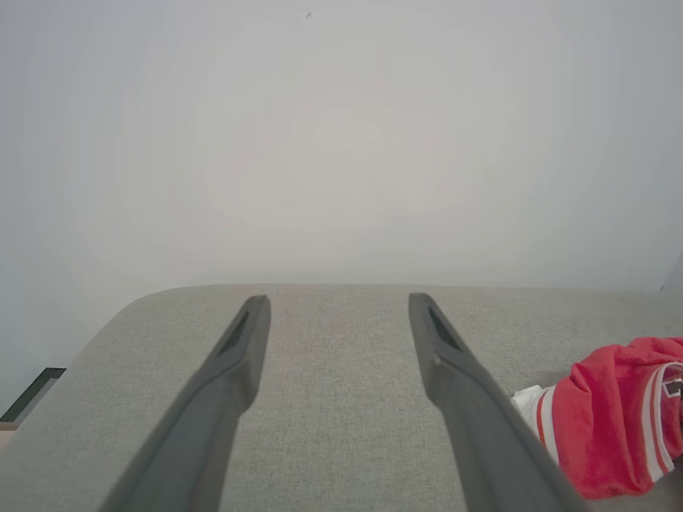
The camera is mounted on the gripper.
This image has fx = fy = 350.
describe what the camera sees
Two grey gripper fingers reach over a grey fabric-like surface in front of a plain pale wall, with a crumpled red cloth with white stripes at the lower right and a dark-edged object at the far left.

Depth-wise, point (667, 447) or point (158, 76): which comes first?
Point (667, 447)

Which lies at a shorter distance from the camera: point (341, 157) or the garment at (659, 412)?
The garment at (659, 412)

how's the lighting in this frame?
The lighting is soft and fairly even, with no harsh shadows.

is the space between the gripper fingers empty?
Yes, there's nothing between the two fingers.

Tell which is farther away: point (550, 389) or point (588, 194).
Point (588, 194)

